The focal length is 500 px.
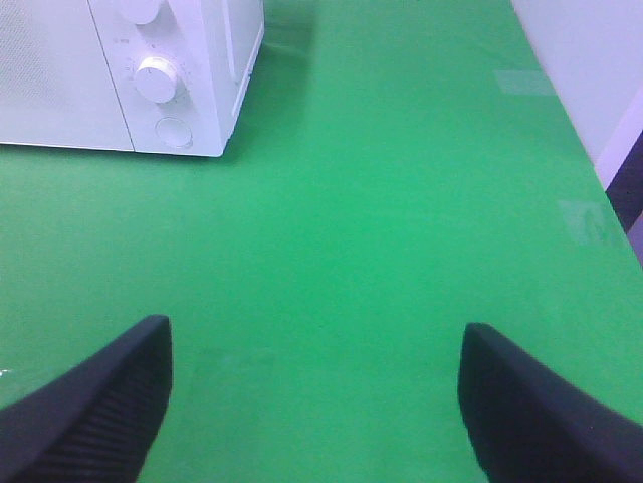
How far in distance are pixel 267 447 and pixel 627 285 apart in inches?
13.21

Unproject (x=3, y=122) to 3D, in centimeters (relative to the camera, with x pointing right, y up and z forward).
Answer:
(-31.0, 9.8, 49.4)

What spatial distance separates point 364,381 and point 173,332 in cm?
15.4

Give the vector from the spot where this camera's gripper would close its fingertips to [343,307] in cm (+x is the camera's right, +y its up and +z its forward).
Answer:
(1.7, -3.9, 29.9)

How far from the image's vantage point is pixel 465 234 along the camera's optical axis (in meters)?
0.48

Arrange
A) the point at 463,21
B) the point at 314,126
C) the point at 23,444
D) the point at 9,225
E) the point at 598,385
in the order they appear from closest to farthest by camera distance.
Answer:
1. the point at 23,444
2. the point at 598,385
3. the point at 9,225
4. the point at 314,126
5. the point at 463,21

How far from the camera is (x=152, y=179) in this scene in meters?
0.52

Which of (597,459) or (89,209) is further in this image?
(89,209)

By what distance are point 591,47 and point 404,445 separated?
502 millimetres

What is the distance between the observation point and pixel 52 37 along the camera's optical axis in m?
0.43

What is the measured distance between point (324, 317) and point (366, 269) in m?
0.06

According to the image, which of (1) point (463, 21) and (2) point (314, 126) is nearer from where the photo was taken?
(2) point (314, 126)

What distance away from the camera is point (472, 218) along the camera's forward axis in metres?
0.49

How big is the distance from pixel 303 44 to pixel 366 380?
20.07 inches

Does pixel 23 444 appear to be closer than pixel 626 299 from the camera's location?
Yes

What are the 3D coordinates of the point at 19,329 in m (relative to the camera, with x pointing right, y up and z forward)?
(-0.236, -0.083, 0.397)

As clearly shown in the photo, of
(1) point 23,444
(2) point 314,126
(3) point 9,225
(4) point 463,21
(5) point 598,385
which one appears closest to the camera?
(1) point 23,444

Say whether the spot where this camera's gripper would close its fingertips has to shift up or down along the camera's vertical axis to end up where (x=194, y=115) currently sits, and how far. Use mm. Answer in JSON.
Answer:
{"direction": "up", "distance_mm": 134}

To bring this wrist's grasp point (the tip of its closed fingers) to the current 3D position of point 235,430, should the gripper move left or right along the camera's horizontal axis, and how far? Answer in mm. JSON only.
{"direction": "left", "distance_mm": 60}

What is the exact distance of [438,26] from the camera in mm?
768

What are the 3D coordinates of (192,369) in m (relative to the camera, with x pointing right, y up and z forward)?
(-0.097, -0.110, 0.378)

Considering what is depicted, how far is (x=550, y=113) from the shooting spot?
0.62m

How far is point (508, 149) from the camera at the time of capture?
572 millimetres

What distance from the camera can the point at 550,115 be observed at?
62.0 centimetres

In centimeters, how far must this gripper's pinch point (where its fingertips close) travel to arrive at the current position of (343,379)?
27.0

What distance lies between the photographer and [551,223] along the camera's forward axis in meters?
0.49

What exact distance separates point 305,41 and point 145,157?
1.025 ft
